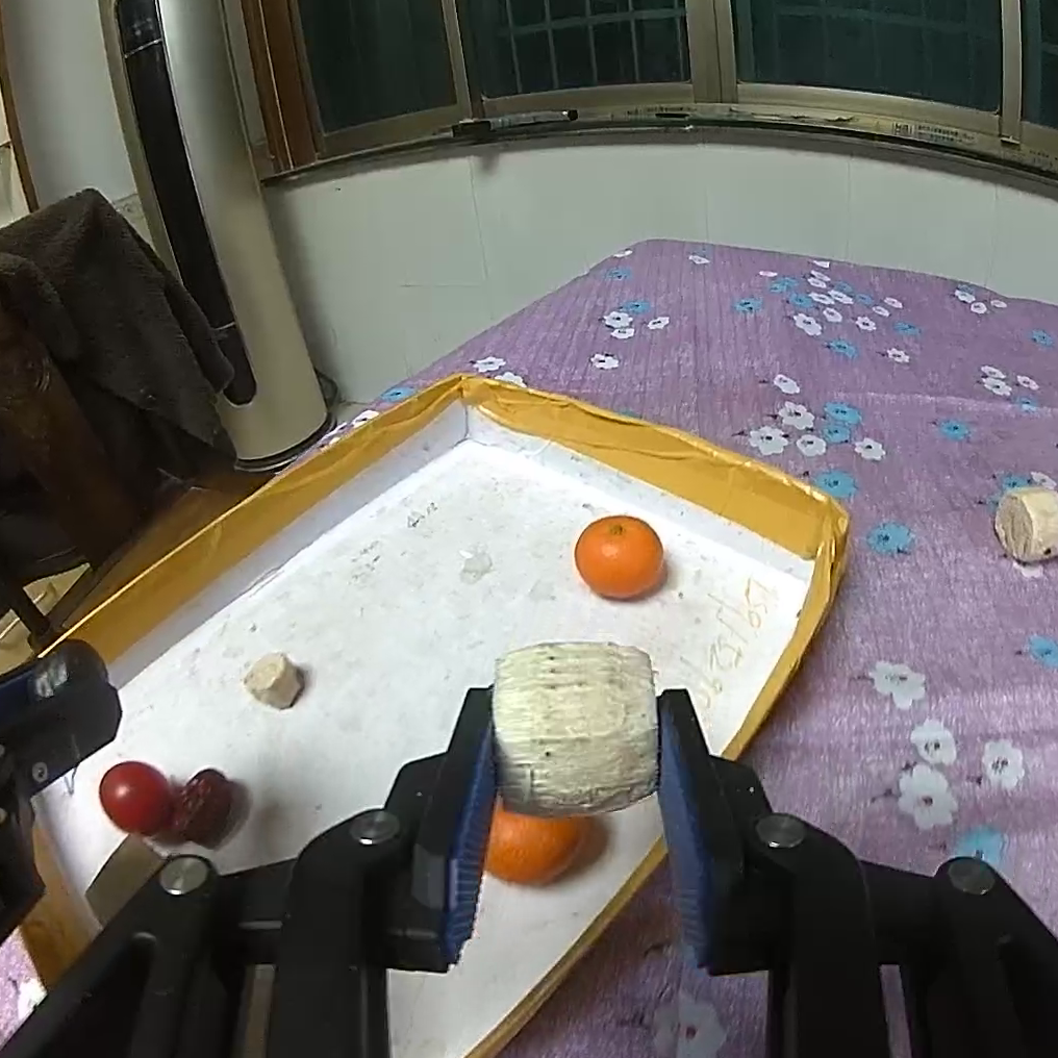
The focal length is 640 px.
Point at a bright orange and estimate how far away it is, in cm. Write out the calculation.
Pixel: (618, 551)
Opposite edges: (575, 557), (663, 557)
Size in the image = 663 - 575 = 88 px
True size ≈ 3.4 cm
Depth = focal length · true size / size in the image = 640 · 3.4 / 88 = 24.7 cm
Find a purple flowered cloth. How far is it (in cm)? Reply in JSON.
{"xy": [976, 701], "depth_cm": 19.7}
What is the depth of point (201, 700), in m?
0.228
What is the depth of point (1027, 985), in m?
0.044
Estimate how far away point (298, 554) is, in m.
0.289
